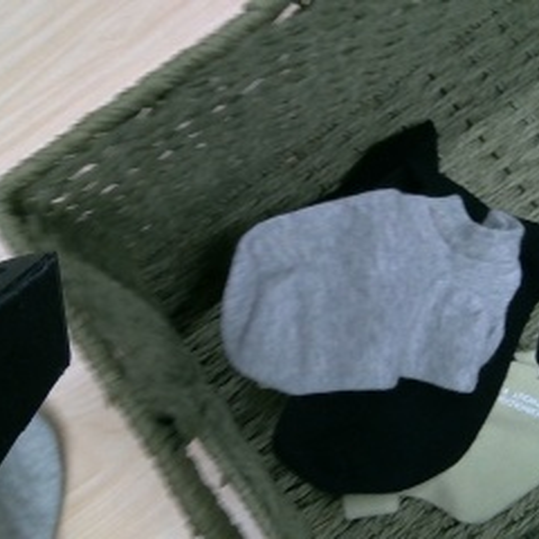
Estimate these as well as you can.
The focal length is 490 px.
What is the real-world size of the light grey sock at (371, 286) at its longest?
The length of the light grey sock at (371, 286) is about 0.115 meters.
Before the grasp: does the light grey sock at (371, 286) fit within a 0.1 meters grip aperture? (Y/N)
Y
